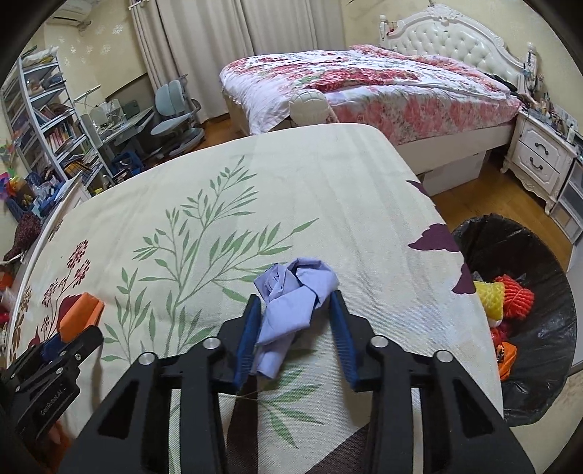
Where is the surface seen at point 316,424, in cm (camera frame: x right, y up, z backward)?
(1.1, -9.0, -8.5)

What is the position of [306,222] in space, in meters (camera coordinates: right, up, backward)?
(0.009, 0.017, -0.169)

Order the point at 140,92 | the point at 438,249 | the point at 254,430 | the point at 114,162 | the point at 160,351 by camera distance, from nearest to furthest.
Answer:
the point at 254,430 < the point at 160,351 < the point at 438,249 < the point at 114,162 < the point at 140,92

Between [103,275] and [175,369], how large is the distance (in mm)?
194

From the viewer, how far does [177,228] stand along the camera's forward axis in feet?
0.630

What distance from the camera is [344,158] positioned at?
221 mm

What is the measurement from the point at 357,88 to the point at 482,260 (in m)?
0.525

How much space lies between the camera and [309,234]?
0.161 m

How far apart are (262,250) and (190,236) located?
73 mm

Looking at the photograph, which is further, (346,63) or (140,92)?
(140,92)

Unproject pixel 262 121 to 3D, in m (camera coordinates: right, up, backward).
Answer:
(-0.081, 0.312, -0.502)

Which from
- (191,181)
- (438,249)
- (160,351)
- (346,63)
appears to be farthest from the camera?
(346,63)

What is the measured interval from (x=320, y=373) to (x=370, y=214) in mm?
119

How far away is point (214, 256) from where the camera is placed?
162 mm

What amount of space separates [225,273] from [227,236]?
36 mm

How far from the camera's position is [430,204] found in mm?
168

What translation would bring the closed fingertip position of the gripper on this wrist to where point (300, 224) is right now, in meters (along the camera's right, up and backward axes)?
(0.004, 0.052, -0.040)

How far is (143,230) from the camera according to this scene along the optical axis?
203mm

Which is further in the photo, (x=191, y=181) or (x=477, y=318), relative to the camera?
(x=191, y=181)

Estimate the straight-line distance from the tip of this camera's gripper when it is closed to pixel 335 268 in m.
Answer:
0.035

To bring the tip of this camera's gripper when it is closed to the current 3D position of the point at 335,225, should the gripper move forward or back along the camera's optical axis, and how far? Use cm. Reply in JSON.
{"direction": "forward", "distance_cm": 3.5}

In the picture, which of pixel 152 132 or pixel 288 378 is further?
pixel 152 132

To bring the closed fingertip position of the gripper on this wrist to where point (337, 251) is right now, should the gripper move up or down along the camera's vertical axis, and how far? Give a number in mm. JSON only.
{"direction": "up", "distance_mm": 33}

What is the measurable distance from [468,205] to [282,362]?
1329mm

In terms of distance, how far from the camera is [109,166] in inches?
54.29

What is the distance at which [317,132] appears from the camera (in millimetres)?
269

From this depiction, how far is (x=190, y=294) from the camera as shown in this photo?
0.143m
